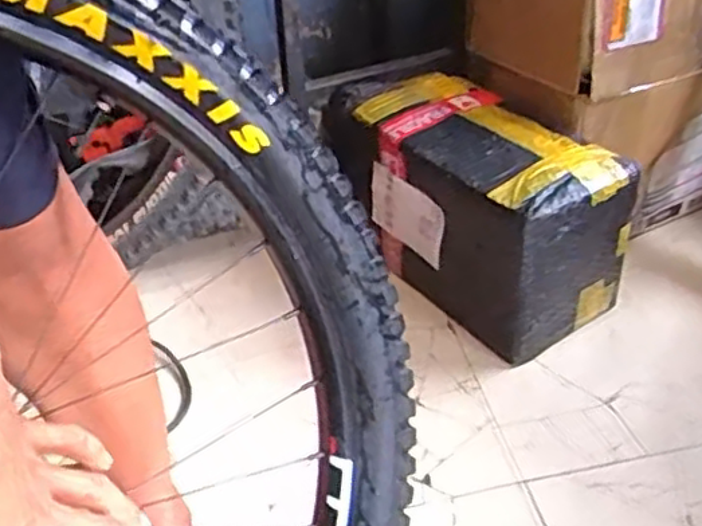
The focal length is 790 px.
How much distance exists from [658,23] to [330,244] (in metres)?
0.648

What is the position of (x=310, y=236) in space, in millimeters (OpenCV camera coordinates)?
(-25, -18, 526)

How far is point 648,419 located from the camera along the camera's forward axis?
2.937 ft

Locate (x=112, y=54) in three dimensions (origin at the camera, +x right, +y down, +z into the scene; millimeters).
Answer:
(-130, -116, 443)

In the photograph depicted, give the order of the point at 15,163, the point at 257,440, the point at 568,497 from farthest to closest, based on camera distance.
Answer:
1. the point at 257,440
2. the point at 568,497
3. the point at 15,163

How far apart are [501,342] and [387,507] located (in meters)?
0.434

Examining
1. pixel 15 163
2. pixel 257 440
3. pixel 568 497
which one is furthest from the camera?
pixel 257 440

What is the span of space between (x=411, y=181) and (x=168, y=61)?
0.581 m

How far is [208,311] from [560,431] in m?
0.477

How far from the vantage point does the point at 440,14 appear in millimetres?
1338

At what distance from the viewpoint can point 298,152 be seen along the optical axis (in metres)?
0.503

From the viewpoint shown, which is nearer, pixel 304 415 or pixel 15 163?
pixel 15 163

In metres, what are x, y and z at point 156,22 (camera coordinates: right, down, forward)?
(-0.108, -0.135, 0.446)

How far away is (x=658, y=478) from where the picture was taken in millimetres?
822

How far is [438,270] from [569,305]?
17.4 centimetres

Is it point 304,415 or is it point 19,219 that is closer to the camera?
point 19,219

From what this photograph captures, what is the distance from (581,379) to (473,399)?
139 mm

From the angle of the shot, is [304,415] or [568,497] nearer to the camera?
[568,497]

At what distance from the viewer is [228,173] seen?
50.1cm

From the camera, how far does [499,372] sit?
3.173 feet

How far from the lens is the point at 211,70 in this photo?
46.4 centimetres

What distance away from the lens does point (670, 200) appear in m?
1.206

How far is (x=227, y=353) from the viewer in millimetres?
1069
